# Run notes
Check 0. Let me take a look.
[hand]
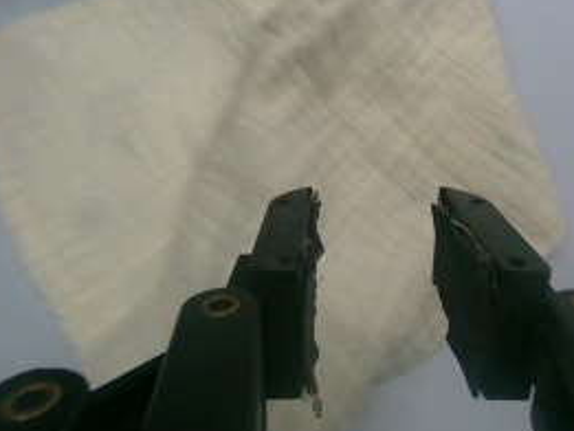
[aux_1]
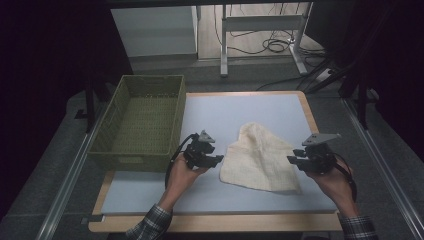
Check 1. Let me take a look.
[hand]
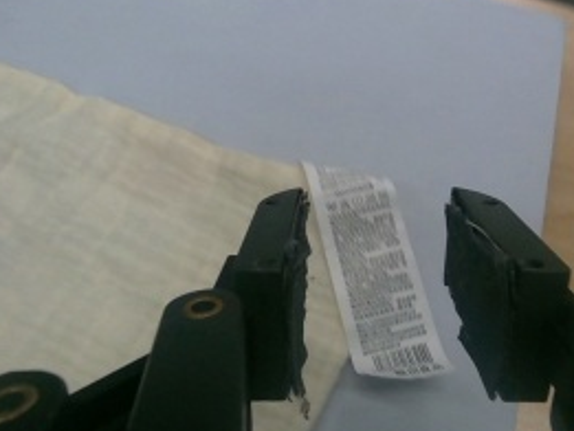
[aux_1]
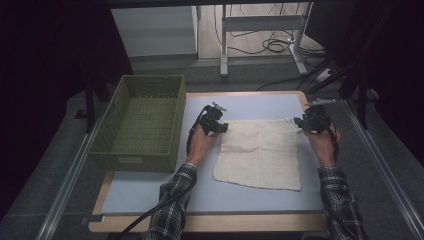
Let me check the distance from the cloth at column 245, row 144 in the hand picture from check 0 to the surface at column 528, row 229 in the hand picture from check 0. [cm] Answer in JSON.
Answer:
{"estimate_cm": 13}
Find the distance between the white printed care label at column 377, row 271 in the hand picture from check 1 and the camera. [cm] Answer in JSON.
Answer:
{"estimate_cm": 17}
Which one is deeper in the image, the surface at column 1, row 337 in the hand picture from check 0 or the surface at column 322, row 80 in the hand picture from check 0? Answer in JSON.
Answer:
{"estimate": "surface at column 322, row 80 in the hand picture from check 0"}
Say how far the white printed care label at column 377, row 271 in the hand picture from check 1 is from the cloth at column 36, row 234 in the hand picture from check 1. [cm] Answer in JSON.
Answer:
{"estimate_cm": 12}
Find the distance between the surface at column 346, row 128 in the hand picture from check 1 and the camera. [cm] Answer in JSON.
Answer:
{"estimate_cm": 20}
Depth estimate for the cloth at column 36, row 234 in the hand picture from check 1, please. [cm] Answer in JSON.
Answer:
{"estimate_cm": 18}
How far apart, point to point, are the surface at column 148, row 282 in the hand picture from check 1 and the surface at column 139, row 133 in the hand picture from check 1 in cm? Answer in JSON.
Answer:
{"estimate_cm": 7}
